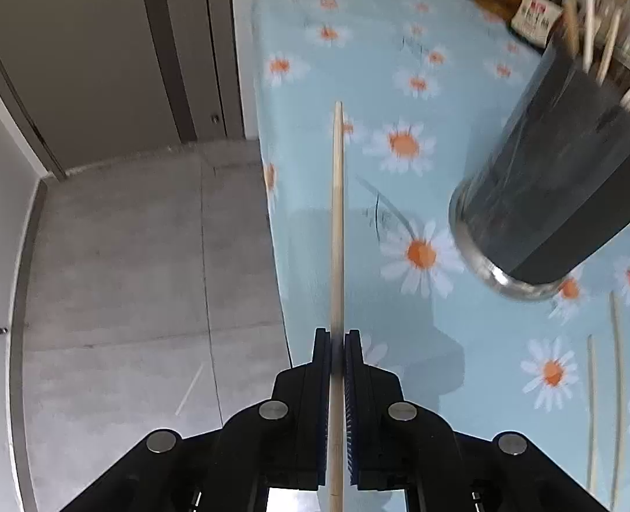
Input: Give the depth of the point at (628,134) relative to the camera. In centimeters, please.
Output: 10.6 cm
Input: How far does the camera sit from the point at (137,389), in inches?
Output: 38.5 in
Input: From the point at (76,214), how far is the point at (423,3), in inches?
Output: 56.5 in
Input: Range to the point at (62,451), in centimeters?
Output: 84.6 cm
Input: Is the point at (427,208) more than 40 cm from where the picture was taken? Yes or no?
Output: no
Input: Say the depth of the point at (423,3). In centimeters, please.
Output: 46.3 cm
